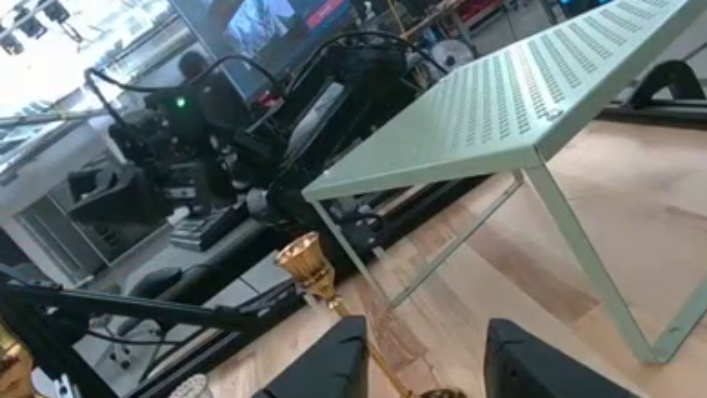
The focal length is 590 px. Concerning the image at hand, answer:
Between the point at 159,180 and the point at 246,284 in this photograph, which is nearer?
the point at 159,180

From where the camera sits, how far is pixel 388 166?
1.424ft

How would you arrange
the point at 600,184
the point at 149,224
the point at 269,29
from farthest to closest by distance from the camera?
the point at 269,29 > the point at 149,224 > the point at 600,184

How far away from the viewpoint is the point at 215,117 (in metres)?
0.701

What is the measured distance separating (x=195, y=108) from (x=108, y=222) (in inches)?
6.20

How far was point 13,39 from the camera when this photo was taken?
3990 millimetres

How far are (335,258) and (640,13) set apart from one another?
0.484 metres

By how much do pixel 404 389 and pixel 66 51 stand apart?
4.343 m

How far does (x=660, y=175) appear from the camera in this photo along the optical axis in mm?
515

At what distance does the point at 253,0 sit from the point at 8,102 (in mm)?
3488

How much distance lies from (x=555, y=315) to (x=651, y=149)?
0.799ft

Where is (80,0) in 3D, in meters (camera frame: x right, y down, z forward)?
(-1.828, -1.322, 4.103)

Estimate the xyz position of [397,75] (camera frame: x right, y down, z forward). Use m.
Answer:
(0.063, -0.175, 0.858)

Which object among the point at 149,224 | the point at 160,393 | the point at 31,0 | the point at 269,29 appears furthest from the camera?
the point at 31,0

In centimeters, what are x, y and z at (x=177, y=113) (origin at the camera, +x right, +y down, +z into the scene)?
(-19.3, -9.3, 66.2)

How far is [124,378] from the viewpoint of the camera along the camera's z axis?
839 mm

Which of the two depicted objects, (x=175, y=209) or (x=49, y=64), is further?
(x=49, y=64)

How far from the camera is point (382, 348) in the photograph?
541 mm

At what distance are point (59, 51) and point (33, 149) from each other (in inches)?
26.99

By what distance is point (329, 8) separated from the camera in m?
1.052

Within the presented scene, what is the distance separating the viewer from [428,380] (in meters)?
0.448

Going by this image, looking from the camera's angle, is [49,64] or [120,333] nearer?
[120,333]

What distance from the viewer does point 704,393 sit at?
0.288 metres
